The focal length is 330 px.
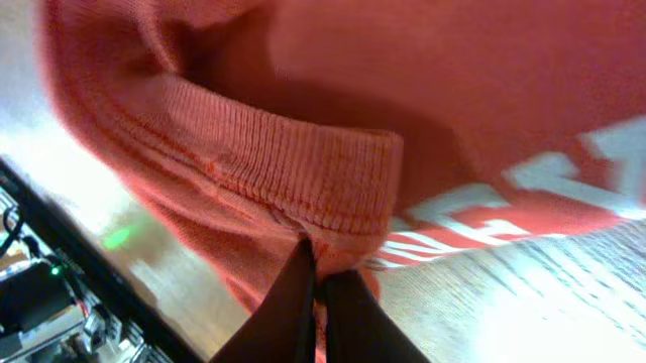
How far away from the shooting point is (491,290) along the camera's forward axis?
0.16m

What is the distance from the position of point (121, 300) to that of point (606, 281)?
44.0 centimetres

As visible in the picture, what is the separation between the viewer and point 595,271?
0.13m

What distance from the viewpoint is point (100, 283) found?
0.38m

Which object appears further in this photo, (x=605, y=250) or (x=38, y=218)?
(x=38, y=218)

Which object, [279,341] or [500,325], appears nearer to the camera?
[279,341]

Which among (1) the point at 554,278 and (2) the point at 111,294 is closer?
(1) the point at 554,278

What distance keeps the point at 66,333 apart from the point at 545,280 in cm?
50.6

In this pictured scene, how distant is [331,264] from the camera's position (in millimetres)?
80

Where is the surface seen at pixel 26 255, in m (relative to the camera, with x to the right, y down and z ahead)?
(-0.378, 0.097, 0.418)

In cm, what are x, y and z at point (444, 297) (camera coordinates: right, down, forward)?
(6.6, 6.2, 17.2)

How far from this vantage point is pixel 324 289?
70 millimetres

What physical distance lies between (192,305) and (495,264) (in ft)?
0.91

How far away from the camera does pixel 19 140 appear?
37.1 cm

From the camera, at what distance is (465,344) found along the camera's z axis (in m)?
0.18

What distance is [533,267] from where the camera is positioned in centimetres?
14.3

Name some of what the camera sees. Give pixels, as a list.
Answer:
- orange-red T-shirt [304,92]

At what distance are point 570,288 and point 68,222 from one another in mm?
489
